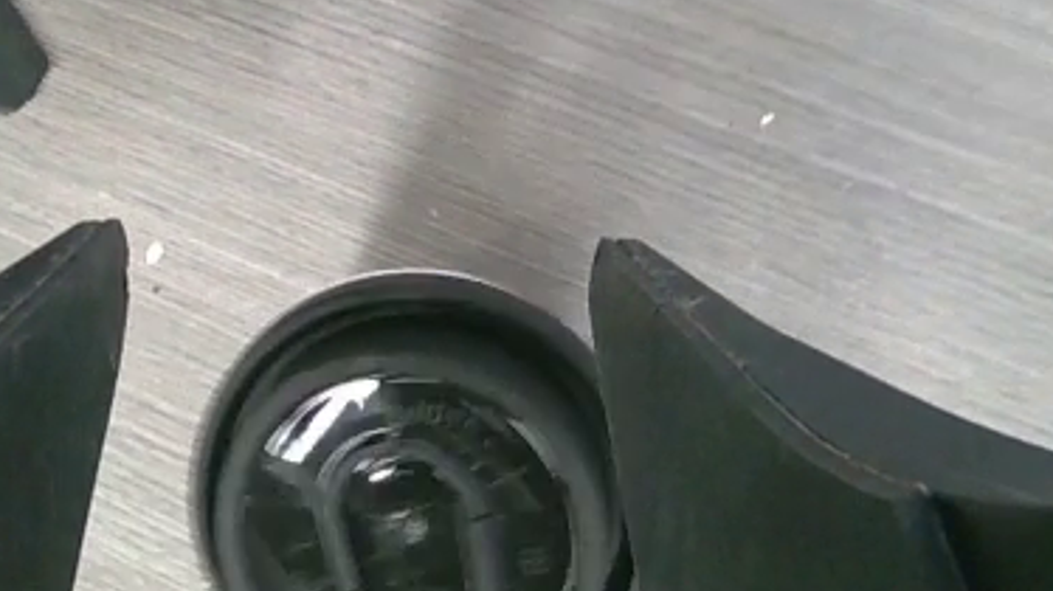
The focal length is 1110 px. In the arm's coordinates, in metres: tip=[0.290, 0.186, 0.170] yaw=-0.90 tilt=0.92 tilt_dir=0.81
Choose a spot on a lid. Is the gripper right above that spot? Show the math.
Lid: pixel (412, 530)
Where the gripper would land: (470, 219)
Offset right in the picture ≈ 0.000 m
Offset up in the picture ≈ -0.052 m
Picture right, in the arm's axes = (cos(yaw), sin(yaw)) = (cos(-0.90), sin(-0.90)) = (0.622, -0.783)
Picture up, in the arm's axes = (-sin(yaw), cos(yaw)) = (0.783, 0.622)
Move = offset right · picture right + offset up · picture up = 0.000 · (0.622, -0.783) + (-0.052) · (0.783, 0.622) = (-0.041, -0.032) m
New position = tip + move = (0.290, 0.186) + (-0.041, -0.032) = (0.249, 0.154) m
Distance to move = √((-0.041)² + (-0.032)²) = 0.052 m
Lined up (within 0.02 m)? 0.052 ≥ 0.02, so no
